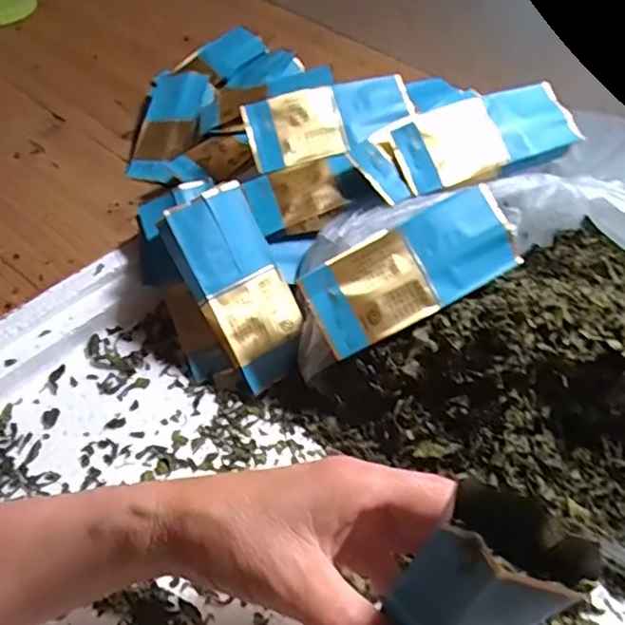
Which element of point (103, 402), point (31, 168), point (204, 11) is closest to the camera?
point (103, 402)

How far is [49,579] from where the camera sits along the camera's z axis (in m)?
0.236

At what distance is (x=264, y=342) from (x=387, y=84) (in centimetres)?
23.0

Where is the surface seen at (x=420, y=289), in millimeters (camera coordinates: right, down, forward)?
(65, -14, 343)

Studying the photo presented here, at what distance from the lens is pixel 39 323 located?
37.0cm

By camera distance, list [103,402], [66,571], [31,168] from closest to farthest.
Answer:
[66,571], [103,402], [31,168]

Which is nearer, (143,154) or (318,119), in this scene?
(318,119)

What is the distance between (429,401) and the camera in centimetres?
34.4

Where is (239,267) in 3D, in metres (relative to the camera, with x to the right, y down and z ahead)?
(-0.047, -0.029, 0.371)

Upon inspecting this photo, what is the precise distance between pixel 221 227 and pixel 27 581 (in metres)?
0.220

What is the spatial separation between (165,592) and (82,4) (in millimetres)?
757

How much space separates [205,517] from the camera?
226 mm

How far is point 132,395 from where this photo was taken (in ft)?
1.223

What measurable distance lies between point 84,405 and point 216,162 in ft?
0.771

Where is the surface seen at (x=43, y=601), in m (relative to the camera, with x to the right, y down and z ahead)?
(-0.112, 0.120, 0.238)

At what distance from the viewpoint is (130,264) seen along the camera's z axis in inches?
16.06

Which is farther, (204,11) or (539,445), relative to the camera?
(204,11)

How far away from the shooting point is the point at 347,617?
210 mm

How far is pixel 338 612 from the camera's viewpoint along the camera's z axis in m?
0.210

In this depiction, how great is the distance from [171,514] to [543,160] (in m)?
0.345

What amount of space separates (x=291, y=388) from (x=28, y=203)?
0.953ft

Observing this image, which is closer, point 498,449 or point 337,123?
point 498,449

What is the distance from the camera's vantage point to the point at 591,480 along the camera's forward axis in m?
0.334
